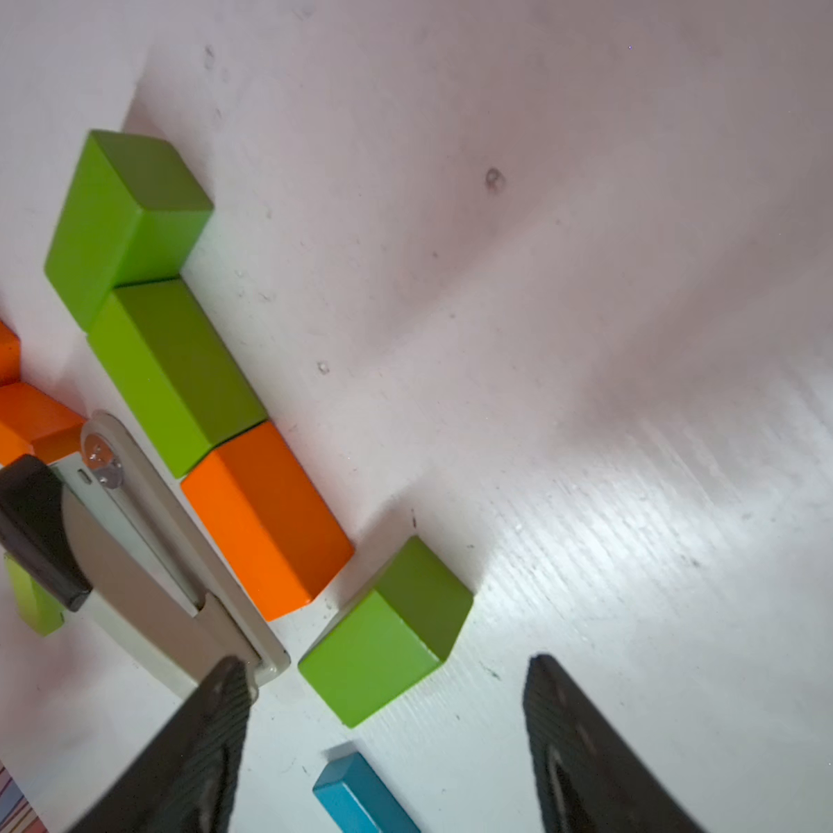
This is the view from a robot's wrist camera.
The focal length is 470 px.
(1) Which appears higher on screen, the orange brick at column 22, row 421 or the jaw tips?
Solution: the orange brick at column 22, row 421
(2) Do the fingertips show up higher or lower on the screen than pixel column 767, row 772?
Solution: higher
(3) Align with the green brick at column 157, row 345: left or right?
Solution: left
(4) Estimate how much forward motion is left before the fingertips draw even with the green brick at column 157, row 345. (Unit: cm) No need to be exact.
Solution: 9 centimetres
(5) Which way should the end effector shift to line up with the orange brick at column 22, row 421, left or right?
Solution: left
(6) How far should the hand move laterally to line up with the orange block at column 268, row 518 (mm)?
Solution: 45 millimetres to the left
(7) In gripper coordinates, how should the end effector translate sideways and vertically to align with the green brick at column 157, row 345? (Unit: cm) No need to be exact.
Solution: 8 centimetres to the left; 4 centimetres up
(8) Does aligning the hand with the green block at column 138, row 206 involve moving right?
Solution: no
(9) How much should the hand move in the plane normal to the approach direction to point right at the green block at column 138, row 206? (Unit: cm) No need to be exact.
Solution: 8 centimetres to the left; 8 centimetres up
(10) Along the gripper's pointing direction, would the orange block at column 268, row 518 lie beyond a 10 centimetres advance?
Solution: no
